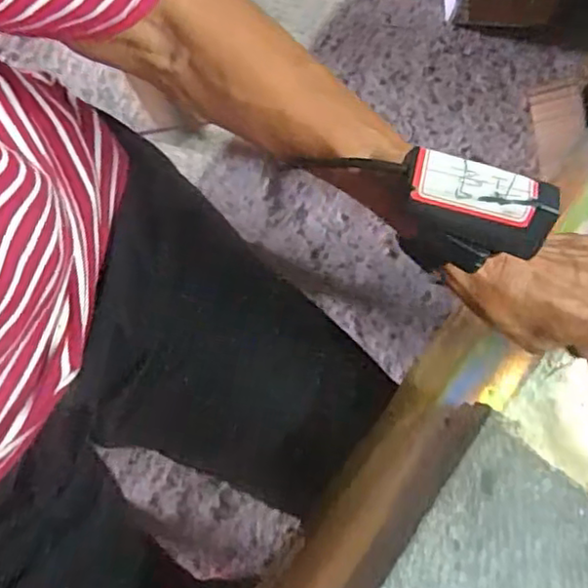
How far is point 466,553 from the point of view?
32.7cm

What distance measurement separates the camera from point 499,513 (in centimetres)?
32.7

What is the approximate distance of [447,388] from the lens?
40.6 cm

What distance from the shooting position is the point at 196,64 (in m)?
0.284

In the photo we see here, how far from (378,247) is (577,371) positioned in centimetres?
56.2

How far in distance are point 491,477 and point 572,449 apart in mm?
86

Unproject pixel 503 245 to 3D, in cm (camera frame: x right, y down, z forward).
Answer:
(9.6, -2.4, 28.8)

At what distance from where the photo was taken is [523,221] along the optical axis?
0.278m

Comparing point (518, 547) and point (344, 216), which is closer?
point (518, 547)

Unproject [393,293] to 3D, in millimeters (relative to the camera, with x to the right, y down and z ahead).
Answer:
(144, -7, 926)

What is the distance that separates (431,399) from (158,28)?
26.9 cm

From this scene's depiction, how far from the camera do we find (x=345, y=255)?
92.9cm

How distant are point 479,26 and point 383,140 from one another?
750mm

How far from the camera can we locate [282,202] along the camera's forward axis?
940 mm

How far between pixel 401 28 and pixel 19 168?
0.808 metres

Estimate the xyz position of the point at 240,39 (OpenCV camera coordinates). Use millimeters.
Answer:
(-24, -116, 277)

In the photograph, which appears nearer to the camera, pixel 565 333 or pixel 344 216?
pixel 565 333

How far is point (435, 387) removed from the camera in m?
0.411

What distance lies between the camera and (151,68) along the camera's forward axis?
0.960 feet

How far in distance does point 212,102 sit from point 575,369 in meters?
0.259
